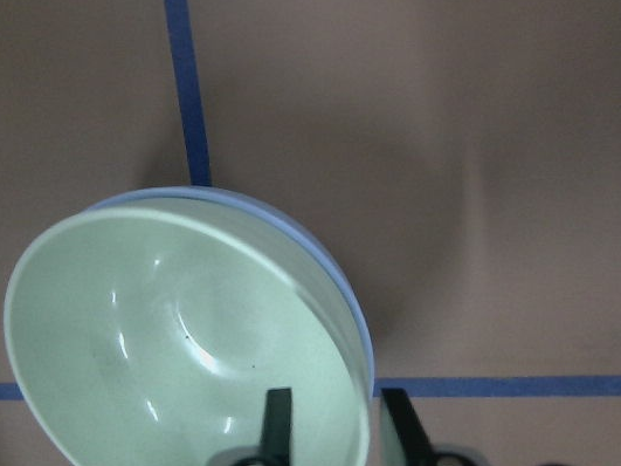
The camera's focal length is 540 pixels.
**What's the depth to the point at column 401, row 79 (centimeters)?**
~21.7 centimeters

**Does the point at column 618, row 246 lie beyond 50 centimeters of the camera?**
no

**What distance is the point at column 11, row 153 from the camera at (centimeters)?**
~25.5 centimeters

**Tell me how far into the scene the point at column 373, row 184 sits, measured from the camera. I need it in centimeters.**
~23.0 centimeters

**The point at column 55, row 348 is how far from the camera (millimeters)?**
~207 millimeters

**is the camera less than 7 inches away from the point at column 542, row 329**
no

